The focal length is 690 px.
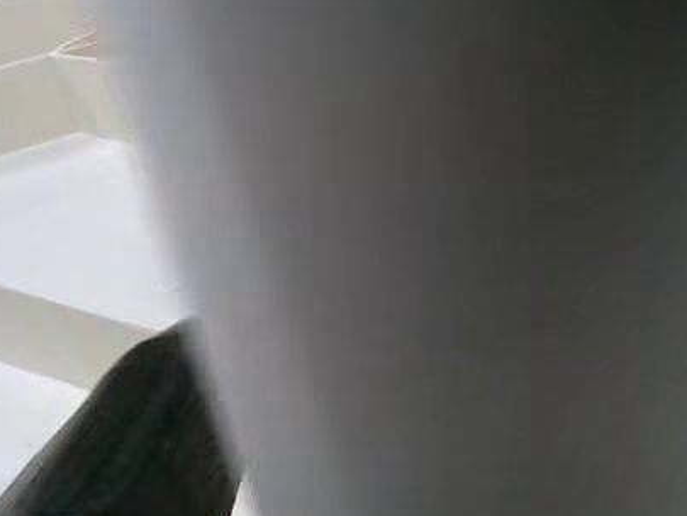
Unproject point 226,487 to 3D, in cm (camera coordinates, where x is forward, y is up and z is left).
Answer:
(7.7, -2.5, 1.3)

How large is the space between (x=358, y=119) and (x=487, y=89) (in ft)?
0.033

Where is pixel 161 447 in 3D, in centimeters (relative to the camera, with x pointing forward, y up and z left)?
(6.6, -1.8, 1.7)

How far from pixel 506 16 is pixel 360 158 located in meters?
0.015

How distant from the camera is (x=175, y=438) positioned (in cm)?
6.8

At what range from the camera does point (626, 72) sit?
0.045 m

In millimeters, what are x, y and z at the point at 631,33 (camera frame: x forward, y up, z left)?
(43, 15, -19)

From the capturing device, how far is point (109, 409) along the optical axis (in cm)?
6.7

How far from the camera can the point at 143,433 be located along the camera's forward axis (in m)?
0.066

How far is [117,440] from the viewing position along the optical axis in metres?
0.064

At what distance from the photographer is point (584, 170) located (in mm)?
48

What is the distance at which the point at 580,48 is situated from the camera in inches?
1.73

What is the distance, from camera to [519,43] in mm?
45

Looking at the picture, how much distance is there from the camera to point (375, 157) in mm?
52
